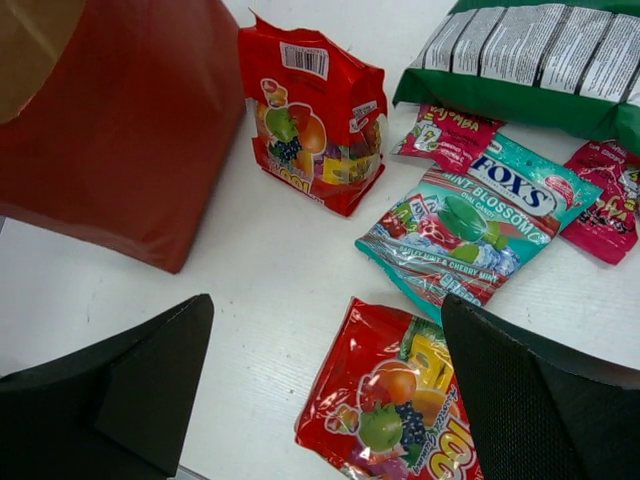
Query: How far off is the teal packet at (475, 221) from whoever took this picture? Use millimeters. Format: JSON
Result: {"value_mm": 353}
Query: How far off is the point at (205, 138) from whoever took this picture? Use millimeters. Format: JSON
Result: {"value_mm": 422}
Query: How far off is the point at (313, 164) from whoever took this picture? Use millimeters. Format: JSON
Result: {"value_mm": 386}
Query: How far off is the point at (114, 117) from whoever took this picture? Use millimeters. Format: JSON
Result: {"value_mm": 309}
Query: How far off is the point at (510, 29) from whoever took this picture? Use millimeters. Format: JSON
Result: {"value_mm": 310}
